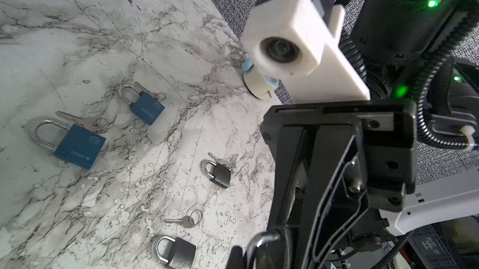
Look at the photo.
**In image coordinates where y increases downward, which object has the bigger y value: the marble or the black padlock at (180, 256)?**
The black padlock.

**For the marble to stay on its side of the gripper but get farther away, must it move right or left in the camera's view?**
Left.

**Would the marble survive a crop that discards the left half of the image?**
No.

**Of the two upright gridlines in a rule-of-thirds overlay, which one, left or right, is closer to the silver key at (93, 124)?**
Left.

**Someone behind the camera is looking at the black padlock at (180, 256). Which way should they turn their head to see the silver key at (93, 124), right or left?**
Left.

